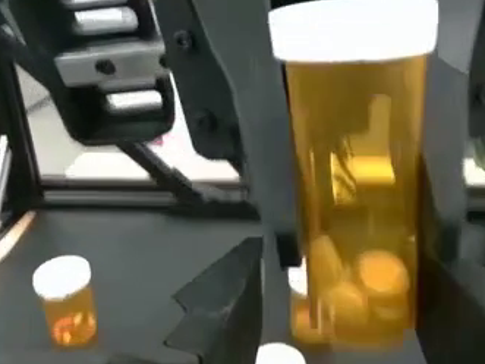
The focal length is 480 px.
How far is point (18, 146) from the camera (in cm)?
59.0
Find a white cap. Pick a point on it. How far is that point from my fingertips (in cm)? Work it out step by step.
Where the fingertips would meet: at (334, 253), depth ≈ 10.9 cm
White cap: at (365, 28), depth ≈ 7.3 cm
Ahead = object depth − fingertip depth = 7.3 − 10.9 = -3.6 cm
Right of the fingertips ≈ 0.1 cm
Down from the fingertips ≈ -4.0 cm
Distance = √(ahead² + right² + down²) = √((-3.6)² + 0.1² + (-4.0)²) = 5.4 cm
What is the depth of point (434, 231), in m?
0.081
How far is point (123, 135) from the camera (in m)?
0.157
